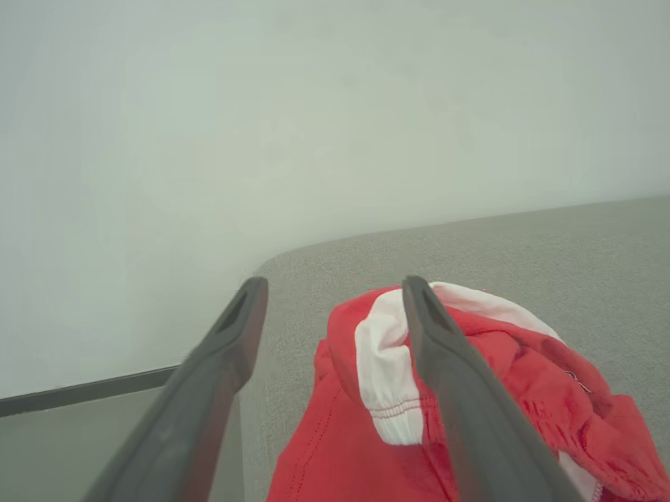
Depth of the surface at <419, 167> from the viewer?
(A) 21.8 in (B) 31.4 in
A
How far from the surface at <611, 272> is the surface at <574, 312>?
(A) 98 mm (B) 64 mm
A
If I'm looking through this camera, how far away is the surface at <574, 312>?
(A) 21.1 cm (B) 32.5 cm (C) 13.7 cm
B
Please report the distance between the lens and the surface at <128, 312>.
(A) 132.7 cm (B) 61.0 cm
B
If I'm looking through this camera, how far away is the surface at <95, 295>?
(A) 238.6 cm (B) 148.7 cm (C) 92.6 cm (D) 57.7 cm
D
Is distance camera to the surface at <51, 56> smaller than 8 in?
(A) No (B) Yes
A
